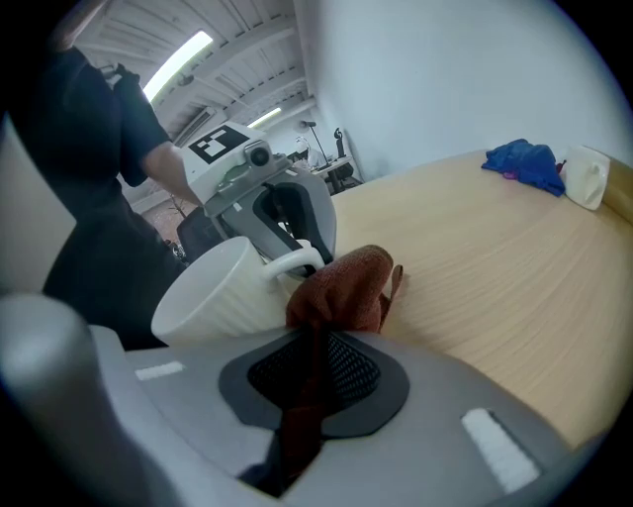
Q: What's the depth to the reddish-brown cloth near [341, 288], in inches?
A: ~3.8 inches
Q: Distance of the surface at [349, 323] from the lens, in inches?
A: ~3.9 inches
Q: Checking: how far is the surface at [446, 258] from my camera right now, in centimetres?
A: ~12.5 centimetres
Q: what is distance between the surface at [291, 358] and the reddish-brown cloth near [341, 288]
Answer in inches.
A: ~2.1 inches
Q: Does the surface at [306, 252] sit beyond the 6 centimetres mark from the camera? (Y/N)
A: Y
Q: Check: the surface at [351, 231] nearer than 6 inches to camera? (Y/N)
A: N
